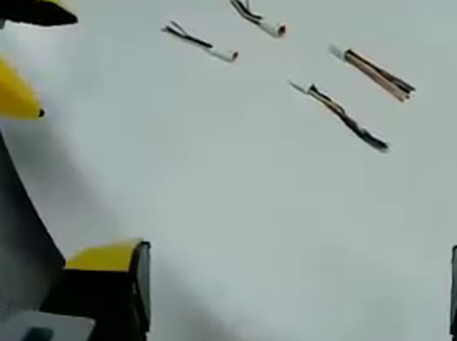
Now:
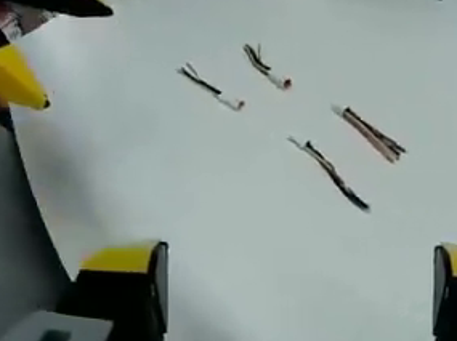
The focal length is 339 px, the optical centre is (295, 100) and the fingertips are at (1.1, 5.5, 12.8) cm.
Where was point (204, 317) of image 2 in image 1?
[199, 301]
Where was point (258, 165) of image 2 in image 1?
[261, 113]
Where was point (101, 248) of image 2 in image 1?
[85, 244]
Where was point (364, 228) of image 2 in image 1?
[381, 169]
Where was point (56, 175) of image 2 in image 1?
[41, 153]
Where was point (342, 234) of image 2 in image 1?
[356, 178]
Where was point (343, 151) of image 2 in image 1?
[351, 92]
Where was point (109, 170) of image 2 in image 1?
[97, 139]
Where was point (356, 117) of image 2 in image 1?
[359, 59]
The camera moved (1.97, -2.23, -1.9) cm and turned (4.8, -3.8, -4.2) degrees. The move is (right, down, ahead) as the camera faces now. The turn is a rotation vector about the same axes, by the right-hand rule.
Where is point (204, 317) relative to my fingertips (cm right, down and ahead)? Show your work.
Same point in image 1: (199, 301)
Lens distortion: too large to triangulate
Depth by eye: about 17.4 cm
Right of the camera: about -5.7 cm
Down from the camera: about 13.6 cm
Offset = (right, down, depth) - fingertips = (-5.7, 13.6, 17.4) - (1.1, 5.5, 12.8) = (-6.8, 8.1, 4.6) cm
Is that point where the fingertips would close? no
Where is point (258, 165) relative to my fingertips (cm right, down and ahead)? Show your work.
Same point in image 1: (261, 113)
Lens distortion: small
Corrected for the turn = (261, 113) rotated by (-4.8, 3.8, 4.2) degrees = (282, 140)
Parallax in y = 140 - 165 = -25 px
Pixels from centre = 140 - 100 = 40 px
Depth = (focal length * move down - pixels from centre * move ahead) / parallax = (339 * (-2.23) - 40 * (-1.9)) / (-25) = (-755.97 - (-76)) / (-25) = -679.97 / (-25) = 27.2 cm
Right of the camera = (x - centre x) * depth / focal length = (258 - 295) * 27.2 / 339 = -3.0 cm
Down from the camera = (y - centre y) * depth / focal length = (165 - 100) * 27.2 / 339 = 5.2 cm
Offset = (right, down, depth) - fingertips = (-3.0, 5.2, 27.2) - (1.1, 5.5, 12.8) = (-4.1, -0.3, 14.4) cm
Is that point where the fingertips would close? no
